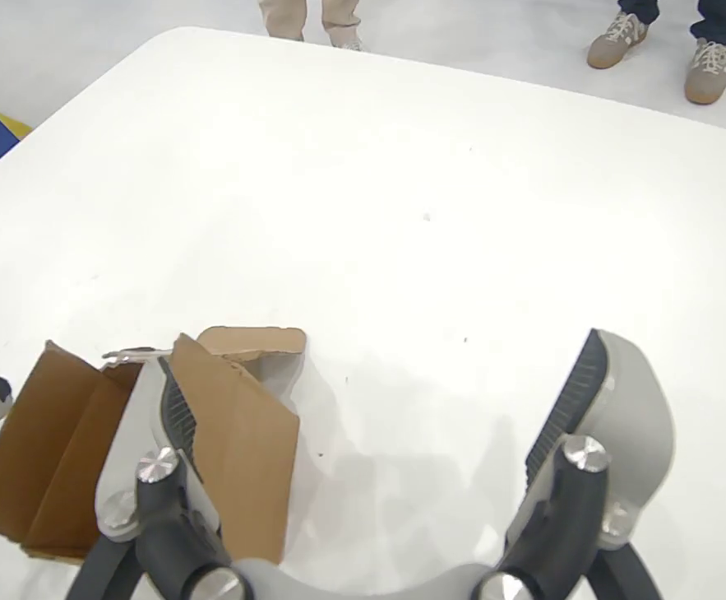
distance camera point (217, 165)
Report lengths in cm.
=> 38.0 centimetres
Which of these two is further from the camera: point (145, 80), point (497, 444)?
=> Point (145, 80)
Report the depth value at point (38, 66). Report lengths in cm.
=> 214.6 centimetres
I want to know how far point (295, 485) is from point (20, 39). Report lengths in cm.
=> 362.0 centimetres
